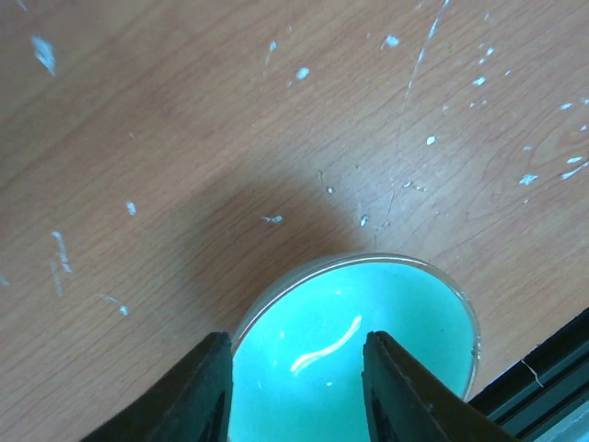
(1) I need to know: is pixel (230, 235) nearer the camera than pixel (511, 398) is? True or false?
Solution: true
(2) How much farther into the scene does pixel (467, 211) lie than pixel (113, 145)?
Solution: approx. 5.6 cm
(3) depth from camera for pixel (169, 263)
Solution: approx. 18.2 cm
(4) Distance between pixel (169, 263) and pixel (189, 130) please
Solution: approx. 6.7 cm
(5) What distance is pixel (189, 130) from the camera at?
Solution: approx. 16.7 cm
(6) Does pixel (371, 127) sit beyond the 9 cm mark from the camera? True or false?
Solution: true
